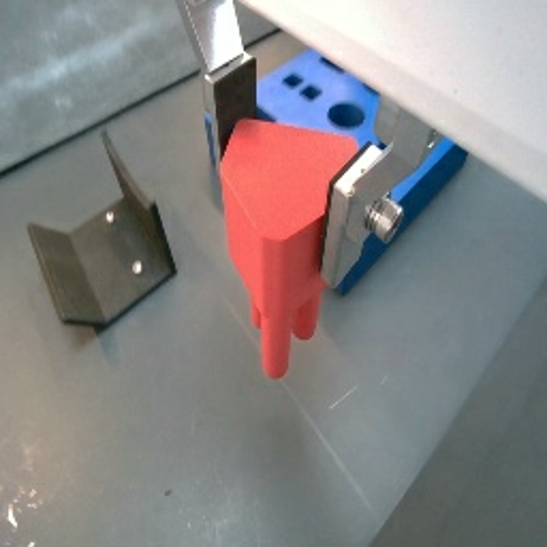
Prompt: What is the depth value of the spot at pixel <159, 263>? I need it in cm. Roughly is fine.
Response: About 35 cm

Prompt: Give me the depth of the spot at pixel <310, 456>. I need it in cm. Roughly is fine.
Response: About 25 cm

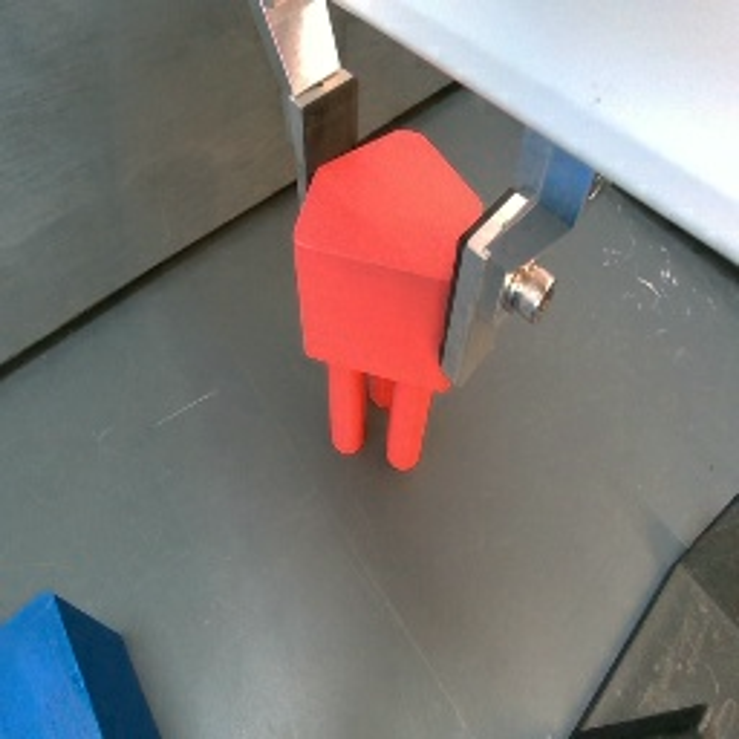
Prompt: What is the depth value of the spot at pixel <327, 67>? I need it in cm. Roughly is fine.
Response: About 14 cm

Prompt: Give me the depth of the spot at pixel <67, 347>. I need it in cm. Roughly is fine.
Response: About 23 cm

